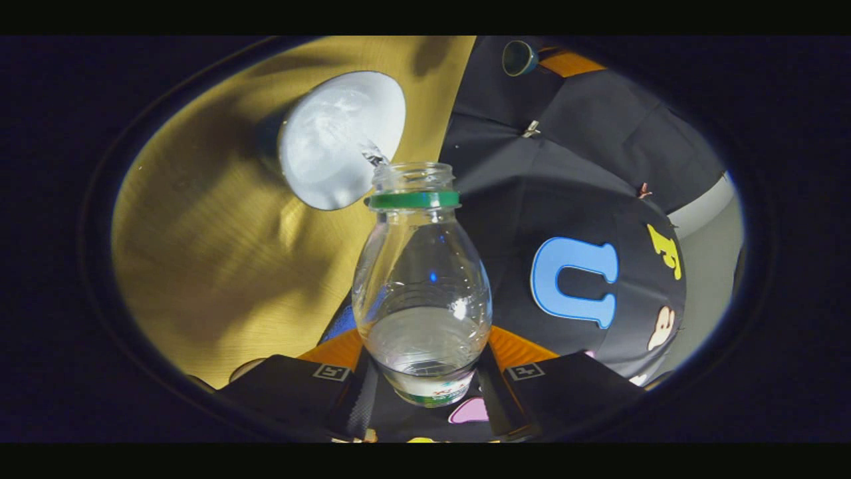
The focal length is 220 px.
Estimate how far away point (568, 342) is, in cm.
43.9
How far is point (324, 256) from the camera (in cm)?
19.8
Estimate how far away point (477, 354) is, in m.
0.098
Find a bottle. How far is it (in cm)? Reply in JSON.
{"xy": [421, 288], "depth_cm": 8.4}
